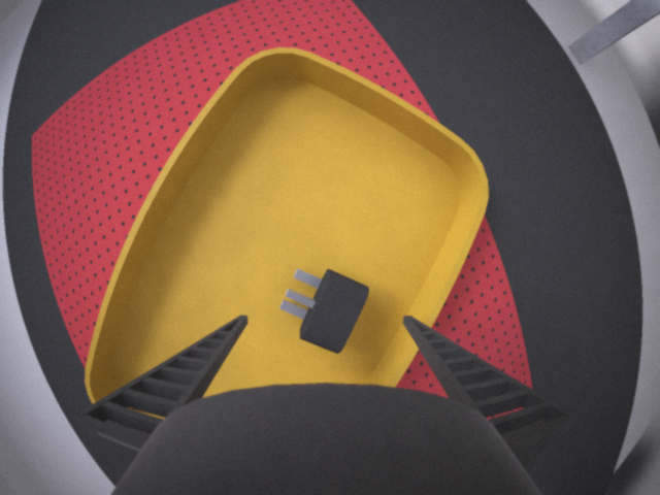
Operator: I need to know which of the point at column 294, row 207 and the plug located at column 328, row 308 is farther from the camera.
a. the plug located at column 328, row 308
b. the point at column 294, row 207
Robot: b.
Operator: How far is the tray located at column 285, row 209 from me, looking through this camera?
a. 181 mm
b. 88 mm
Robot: a.
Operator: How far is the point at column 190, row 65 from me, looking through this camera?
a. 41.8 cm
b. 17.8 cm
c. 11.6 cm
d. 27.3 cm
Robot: b.
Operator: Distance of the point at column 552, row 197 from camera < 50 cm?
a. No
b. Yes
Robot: b.
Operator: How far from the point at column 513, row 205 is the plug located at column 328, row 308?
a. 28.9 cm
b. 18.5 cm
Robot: b.
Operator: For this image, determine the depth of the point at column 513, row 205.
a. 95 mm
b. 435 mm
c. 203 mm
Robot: c.
